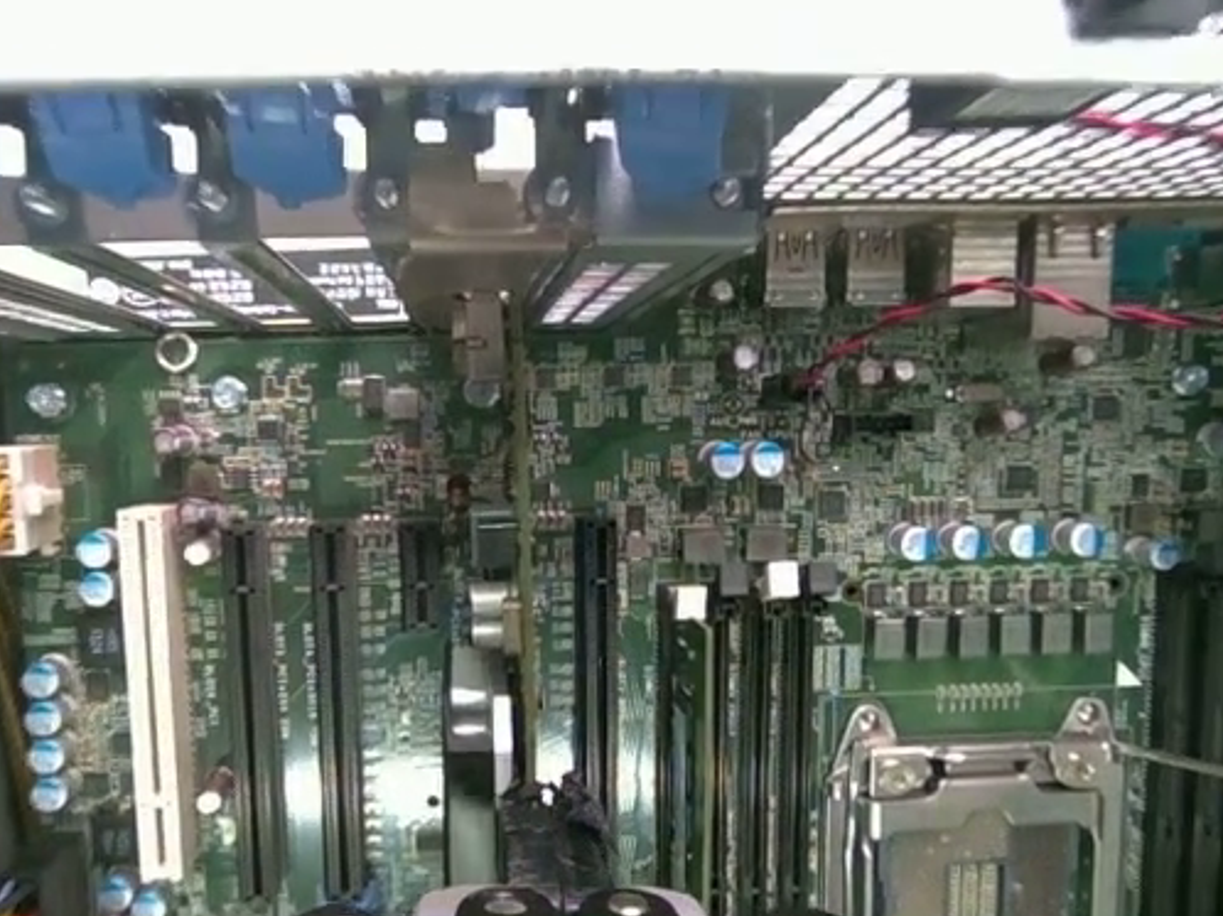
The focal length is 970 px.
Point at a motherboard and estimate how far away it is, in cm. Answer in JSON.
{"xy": [823, 620], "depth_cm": 23.3}
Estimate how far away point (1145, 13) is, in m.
0.076
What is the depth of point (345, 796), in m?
0.234
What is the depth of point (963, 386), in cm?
22.9
